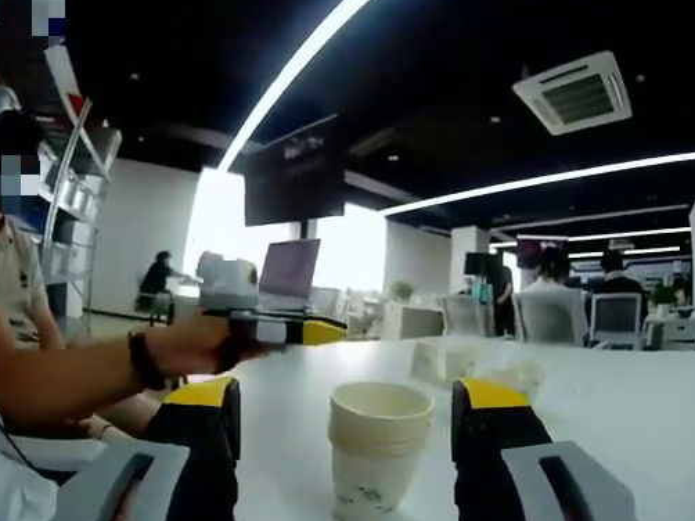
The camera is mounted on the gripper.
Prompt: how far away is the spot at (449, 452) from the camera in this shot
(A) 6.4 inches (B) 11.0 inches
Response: B

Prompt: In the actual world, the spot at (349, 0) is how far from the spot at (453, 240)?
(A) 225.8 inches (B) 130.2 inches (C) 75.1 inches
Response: A

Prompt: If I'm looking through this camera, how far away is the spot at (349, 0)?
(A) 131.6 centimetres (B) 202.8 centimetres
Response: A

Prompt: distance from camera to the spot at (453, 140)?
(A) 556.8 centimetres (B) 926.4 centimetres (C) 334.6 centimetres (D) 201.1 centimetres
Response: C

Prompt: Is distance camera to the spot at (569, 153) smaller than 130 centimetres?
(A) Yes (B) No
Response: B

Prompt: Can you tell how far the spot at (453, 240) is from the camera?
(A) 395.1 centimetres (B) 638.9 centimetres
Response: B

